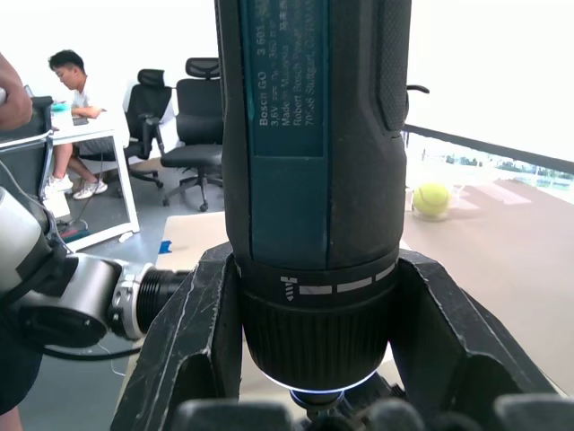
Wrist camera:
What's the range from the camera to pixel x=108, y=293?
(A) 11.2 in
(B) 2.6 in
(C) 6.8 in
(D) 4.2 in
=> A
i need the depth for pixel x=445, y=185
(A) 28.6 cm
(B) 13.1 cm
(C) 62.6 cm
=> C
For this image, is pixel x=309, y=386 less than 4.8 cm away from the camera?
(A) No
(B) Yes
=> A
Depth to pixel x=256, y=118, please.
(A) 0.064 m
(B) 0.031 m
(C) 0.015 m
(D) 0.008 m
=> A
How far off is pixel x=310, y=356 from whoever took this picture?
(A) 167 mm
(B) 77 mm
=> B
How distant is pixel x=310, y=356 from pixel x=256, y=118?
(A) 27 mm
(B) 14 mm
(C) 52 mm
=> C
